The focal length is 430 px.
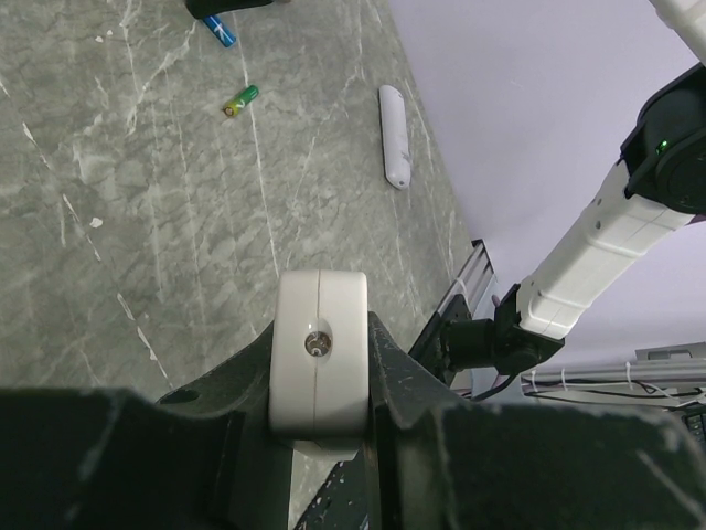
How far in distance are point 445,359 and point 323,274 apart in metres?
0.491

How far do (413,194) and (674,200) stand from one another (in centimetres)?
33.6

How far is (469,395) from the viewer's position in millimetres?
622

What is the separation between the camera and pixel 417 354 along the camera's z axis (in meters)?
0.519

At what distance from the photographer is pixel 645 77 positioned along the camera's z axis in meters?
0.598

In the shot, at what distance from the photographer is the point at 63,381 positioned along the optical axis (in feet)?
0.718

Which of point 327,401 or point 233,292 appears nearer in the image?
point 327,401

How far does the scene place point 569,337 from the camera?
0.806 meters

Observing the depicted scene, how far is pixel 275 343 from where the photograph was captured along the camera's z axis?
0.284 ft

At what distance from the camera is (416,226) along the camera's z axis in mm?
597

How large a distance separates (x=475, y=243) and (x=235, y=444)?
793 millimetres

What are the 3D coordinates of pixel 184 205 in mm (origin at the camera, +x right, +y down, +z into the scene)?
(-116, -43, 299)

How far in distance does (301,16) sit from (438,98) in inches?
13.18

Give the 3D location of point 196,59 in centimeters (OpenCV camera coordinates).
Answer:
(-12.1, -16.3, 33.4)

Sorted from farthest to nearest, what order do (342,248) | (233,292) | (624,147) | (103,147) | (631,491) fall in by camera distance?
(342,248) > (624,147) > (233,292) > (103,147) > (631,491)

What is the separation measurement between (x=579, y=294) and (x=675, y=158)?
0.166 metres

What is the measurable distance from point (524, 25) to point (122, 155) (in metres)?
0.615

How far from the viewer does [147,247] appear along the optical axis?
0.887ft

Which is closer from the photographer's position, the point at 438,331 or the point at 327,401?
the point at 327,401

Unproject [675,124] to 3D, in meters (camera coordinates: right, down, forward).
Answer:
(0.232, -0.103, 0.306)

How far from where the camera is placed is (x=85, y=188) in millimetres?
247

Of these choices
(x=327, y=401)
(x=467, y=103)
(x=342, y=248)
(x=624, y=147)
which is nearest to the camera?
(x=327, y=401)

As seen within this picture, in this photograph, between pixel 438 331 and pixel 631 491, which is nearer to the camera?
pixel 631 491
